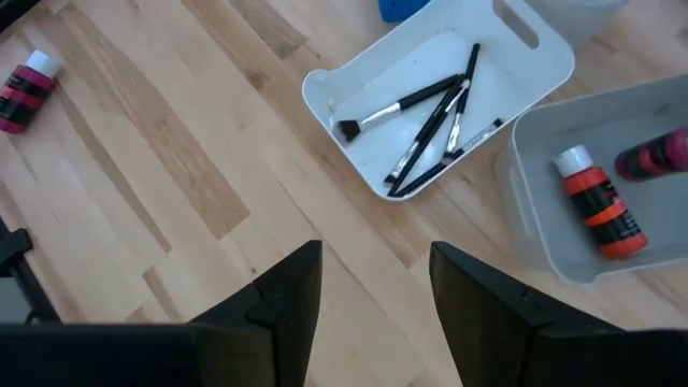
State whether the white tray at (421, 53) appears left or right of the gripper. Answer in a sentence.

I'd say right.

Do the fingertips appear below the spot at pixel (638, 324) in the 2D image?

No.

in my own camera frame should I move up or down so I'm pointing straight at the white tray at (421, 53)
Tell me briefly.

Looks like up.

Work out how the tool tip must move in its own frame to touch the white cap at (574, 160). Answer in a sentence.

Move 196mm right, 24mm down and 207mm forward.

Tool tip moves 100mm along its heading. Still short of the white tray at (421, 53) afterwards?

yes

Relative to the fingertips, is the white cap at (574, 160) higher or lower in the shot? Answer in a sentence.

In the shot, the white cap at (574, 160) appears higher than the fingertips.

